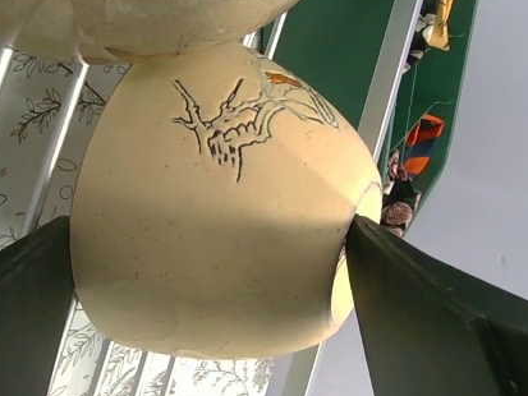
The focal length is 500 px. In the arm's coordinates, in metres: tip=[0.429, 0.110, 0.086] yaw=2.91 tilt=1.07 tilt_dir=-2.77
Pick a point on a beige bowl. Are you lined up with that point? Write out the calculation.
Beige bowl: pixel (223, 185)
Going straight down, the gripper lands at: (211, 227)
Offset right in the image ≈ -0.017 m (measured parallel to the ground, though from here the point appears right of the landing spot)
Offset up in the image ≈ 0.023 m
Image right, in the arm's axes = (cos(yaw), sin(yaw)) = (cos(2.91), sin(2.91)) = (-0.973, 0.230)
Image up, in the arm's axes = (-sin(yaw), cos(yaw)) = (-0.230, -0.973)
Move = offset right · image right + offset up · image up = -0.017 · (-0.973, 0.230) + 0.023 · (-0.230, -0.973) = (0.011, -0.026) m
Goal = tip + move = (0.429, 0.110) + (0.011, -0.026) = (0.440, 0.084) m
Length of the move = √(0.011² + (-0.026)²) = 0.028 m
Lined up (within 0.02 m)? 0.028 ≥ 0.02, so no
